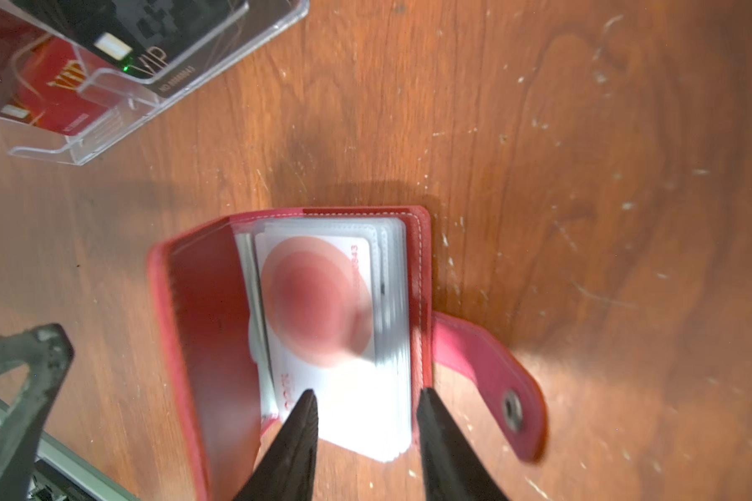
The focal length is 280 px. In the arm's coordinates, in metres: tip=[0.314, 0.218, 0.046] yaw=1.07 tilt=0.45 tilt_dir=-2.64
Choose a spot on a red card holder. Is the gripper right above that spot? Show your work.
Red card holder: pixel (458, 341)
Spot straight below the gripper: (381, 374)
Offset right in the picture ≈ 0.026 m
Offset up in the picture ≈ 0.012 m
Picture right, in the arm's axes = (cos(yaw), sin(yaw)) = (cos(1.07), sin(1.07)) = (0.480, 0.877)
Picture up, in the arm's axes = (-sin(yaw), cos(yaw)) = (-0.877, 0.480)
Move = offset right · picture right + offset up · picture up = 0.026 · (0.480, 0.877) + 0.012 · (-0.877, 0.480) = (0.002, 0.029) m
New position = tip + move = (0.314, 0.218) + (0.002, 0.029) = (0.316, 0.247) m
Length of the move = √(0.002² + 0.029²) = 0.029 m
Lined up (within 0.02 m)? 0.029 ≥ 0.02, so no
